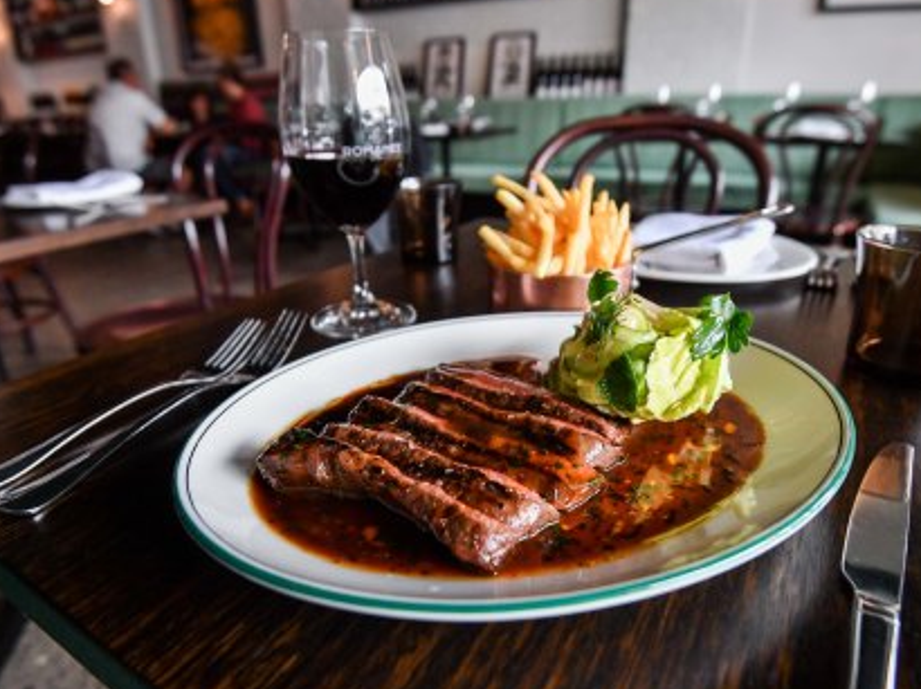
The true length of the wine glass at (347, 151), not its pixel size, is 22.0 centimetres.
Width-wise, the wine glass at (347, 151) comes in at 8.6 centimetres.
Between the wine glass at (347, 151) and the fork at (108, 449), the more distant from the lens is the wine glass.
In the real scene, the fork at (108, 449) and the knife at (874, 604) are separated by 33.0 centimetres, point to point.
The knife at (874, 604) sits 26.6 centimetres from the camera.
